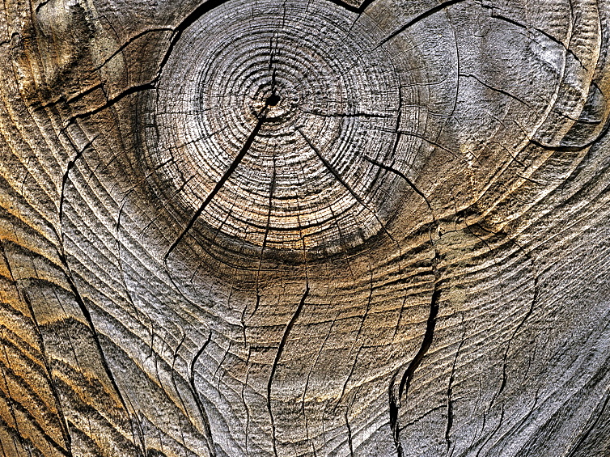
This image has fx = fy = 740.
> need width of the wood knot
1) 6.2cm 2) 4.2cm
2)
